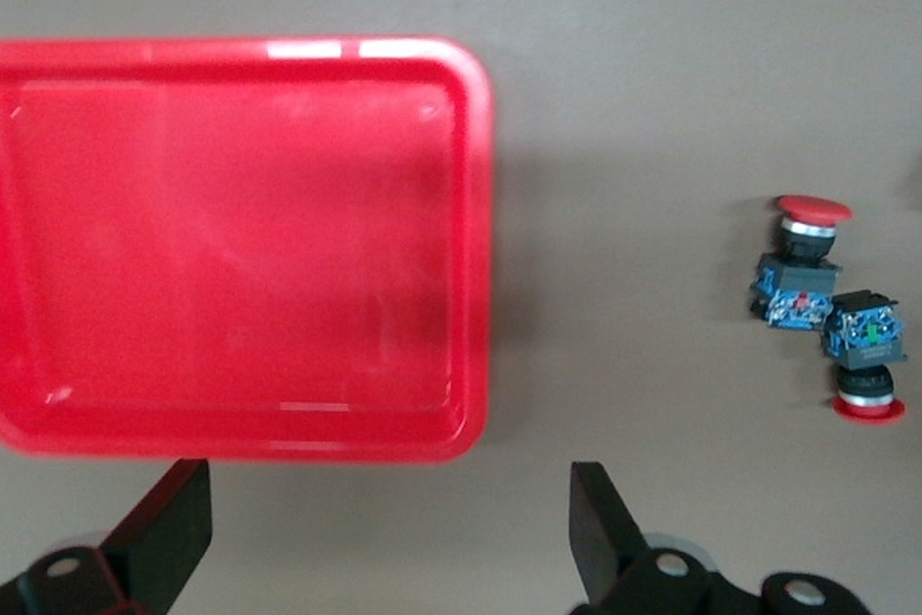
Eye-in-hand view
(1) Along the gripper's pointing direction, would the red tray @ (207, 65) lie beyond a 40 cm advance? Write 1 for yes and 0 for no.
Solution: 0
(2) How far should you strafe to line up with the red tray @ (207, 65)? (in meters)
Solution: 0.116 m to the left
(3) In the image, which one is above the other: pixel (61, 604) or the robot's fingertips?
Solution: the robot's fingertips
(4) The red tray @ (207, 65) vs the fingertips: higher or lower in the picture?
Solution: higher
